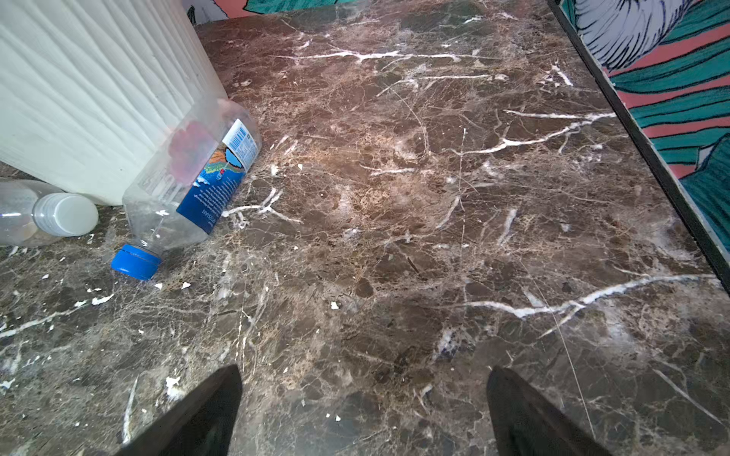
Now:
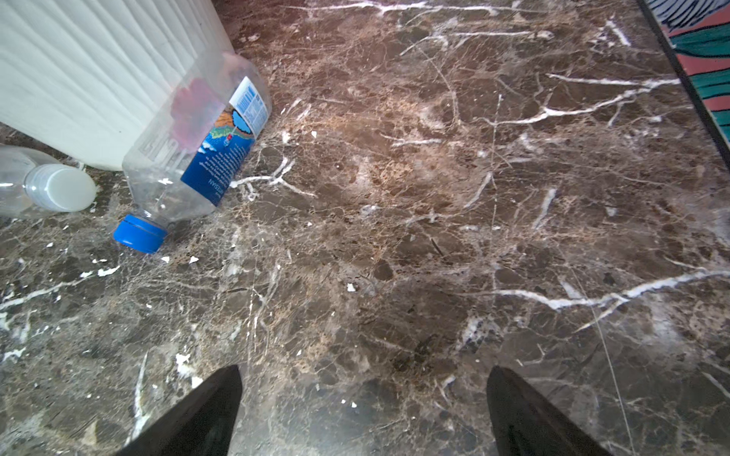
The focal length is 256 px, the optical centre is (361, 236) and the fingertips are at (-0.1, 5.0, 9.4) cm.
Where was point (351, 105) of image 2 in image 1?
[334, 140]
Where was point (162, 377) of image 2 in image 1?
[151, 401]
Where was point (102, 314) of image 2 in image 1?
[95, 341]
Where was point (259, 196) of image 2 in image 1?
[249, 224]
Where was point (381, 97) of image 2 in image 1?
[361, 132]
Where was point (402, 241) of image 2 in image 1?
[381, 261]
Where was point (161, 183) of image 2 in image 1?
[157, 214]
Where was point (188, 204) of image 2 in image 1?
[182, 233]
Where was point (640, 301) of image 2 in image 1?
[595, 307]
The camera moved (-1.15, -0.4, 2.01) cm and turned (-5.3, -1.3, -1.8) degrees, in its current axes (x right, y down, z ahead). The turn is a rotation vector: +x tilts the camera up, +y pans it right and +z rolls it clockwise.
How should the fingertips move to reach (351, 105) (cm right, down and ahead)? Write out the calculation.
Same point in image 1: (334, 140)
Lens distortion: small, but non-square pixels can throw off triangulation
Depth by eye ≈ 27.8 cm
Right of the camera ≈ -1.1 cm
Down from the camera ≈ -13.3 cm
From the fingertips = (right, down, depth) − fingertips = (-1.1, -13.3, 27.8) − (-0.1, 5.0, 9.4) = (-1.0, -18.3, 18.4) cm
Between the fingers? no
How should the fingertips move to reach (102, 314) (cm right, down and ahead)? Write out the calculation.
Same point in image 1: (95, 341)
Lens distortion: small, but non-square pixels can throw off triangulation
Depth by eye ≈ 22.8 cm
Right of the camera ≈ -23.2 cm
Down from the camera ≈ 6.5 cm
From the fingertips = (right, down, depth) − fingertips = (-23.2, 6.5, 22.8) − (-0.1, 5.0, 9.4) = (-23.1, 1.5, 13.4) cm
Between the fingers? no
